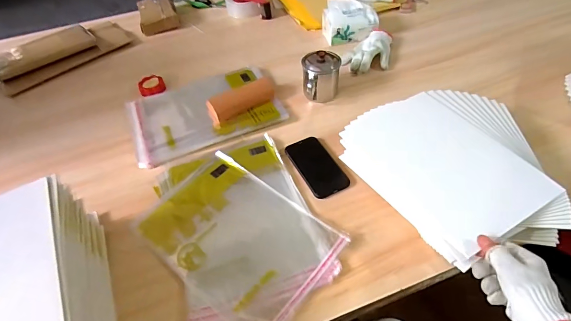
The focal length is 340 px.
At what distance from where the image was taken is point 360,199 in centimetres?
62.8

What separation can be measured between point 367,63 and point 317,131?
0.771ft

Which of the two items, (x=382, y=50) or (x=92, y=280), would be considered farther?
(x=382, y=50)

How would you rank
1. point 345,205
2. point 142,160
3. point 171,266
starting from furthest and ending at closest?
1. point 142,160
2. point 345,205
3. point 171,266

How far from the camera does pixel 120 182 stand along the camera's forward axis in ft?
2.34

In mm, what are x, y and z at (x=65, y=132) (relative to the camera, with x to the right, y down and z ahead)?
(-521, -67, 805)

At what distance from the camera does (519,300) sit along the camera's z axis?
37.9cm

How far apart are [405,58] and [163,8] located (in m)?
0.73

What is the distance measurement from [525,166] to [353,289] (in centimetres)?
32.9

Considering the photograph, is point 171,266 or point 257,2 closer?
point 171,266

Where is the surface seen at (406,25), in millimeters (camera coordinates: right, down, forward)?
(373, -416, 1045)

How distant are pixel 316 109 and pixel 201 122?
0.899 ft

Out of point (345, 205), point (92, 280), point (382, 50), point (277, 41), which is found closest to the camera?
point (92, 280)

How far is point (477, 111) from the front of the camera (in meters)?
0.63

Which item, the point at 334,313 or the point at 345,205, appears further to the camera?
the point at 345,205

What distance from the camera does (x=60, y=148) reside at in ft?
2.56

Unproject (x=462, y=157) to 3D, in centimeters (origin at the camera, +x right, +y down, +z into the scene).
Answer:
(30.1, -0.5, 57.6)

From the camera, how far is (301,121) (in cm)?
78.5

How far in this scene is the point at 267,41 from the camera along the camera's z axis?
3.314 feet

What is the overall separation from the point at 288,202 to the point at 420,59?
54.7cm

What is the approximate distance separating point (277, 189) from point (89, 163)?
41.9 cm

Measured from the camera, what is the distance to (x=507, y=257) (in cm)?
41.5

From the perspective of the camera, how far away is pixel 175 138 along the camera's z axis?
2.485 feet
